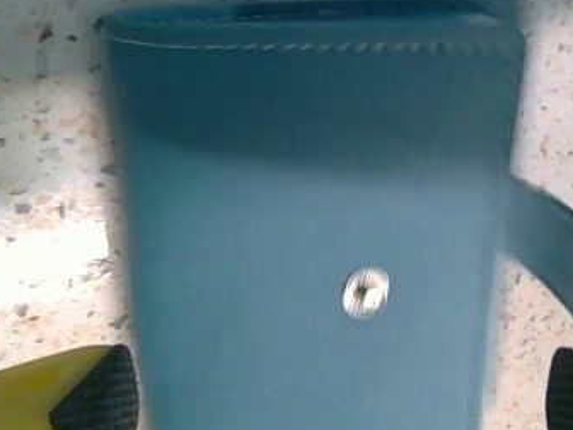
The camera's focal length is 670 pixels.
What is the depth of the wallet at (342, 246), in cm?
13.4
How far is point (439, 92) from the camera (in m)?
0.126
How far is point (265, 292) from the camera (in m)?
0.130
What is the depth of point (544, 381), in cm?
24.0
